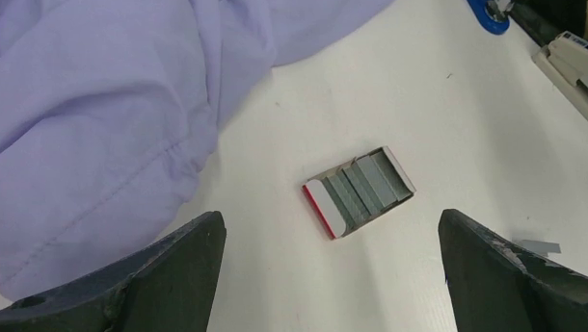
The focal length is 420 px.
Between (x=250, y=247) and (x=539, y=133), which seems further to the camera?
(x=539, y=133)

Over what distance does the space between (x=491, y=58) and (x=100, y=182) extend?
0.362 meters

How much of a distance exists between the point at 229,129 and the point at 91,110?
0.101m

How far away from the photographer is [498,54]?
39.4 centimetres

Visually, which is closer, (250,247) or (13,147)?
(13,147)

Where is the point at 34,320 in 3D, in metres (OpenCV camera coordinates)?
(-0.036, 0.021, 0.061)

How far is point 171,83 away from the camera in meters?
0.178

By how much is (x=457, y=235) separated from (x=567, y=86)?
37.1cm

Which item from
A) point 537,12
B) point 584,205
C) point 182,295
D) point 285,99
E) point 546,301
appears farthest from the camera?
point 537,12

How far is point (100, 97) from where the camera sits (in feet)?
0.570

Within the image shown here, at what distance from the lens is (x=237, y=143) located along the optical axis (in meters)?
0.265

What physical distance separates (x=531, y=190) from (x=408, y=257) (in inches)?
5.65

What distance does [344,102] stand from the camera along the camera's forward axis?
305mm

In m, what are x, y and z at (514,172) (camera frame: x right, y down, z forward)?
(0.184, 0.006, 0.329)

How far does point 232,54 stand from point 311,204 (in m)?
0.100

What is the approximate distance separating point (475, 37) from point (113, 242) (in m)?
0.373

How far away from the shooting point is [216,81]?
0.222 meters

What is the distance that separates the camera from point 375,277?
0.829 ft

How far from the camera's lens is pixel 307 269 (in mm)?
242

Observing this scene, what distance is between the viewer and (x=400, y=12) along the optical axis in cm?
37.2

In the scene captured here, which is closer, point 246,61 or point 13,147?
point 13,147

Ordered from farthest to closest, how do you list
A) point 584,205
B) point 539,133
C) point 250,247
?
point 539,133, point 584,205, point 250,247

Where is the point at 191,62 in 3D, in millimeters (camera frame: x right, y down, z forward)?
(-45, -46, 191)
